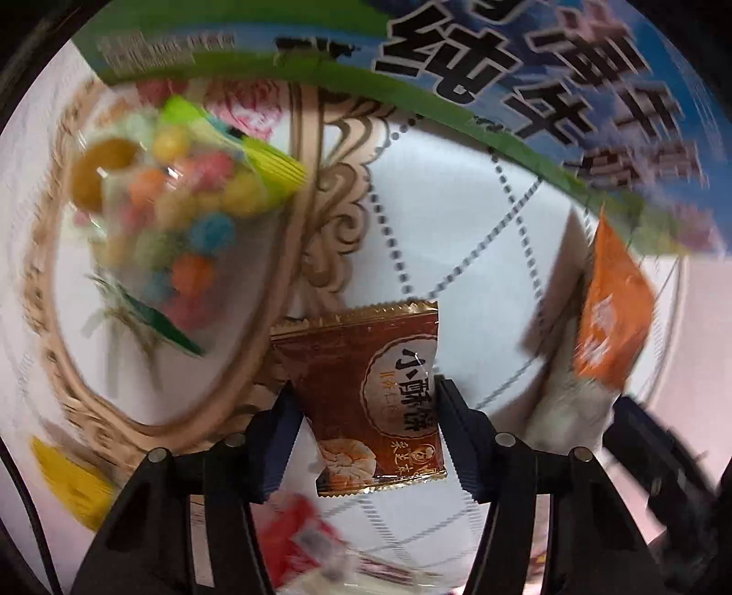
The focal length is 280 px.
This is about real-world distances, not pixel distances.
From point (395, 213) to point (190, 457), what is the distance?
0.335ft

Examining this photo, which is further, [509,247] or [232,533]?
[509,247]

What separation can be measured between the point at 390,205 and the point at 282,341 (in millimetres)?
59

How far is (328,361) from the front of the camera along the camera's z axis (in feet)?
0.298

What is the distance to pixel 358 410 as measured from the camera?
98 mm

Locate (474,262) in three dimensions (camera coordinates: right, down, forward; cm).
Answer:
(3.9, -1.7, 9.6)

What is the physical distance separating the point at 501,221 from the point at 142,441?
194mm

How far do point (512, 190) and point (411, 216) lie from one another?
0.046 meters

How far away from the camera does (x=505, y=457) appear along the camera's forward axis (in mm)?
62

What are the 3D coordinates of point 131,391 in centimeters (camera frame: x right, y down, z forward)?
(-10.9, 3.8, 9.2)

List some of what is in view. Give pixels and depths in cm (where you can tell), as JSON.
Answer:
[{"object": "brown pastry packet", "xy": [371, 394], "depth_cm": 9.6}, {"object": "red packet", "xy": [293, 549]}]

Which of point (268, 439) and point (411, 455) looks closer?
point (268, 439)

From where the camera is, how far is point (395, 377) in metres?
0.093

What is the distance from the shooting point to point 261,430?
3.07 inches

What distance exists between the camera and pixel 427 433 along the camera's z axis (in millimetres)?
102

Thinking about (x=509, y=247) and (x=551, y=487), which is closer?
(x=551, y=487)

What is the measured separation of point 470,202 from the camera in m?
0.092

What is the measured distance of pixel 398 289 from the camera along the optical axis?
9.4cm
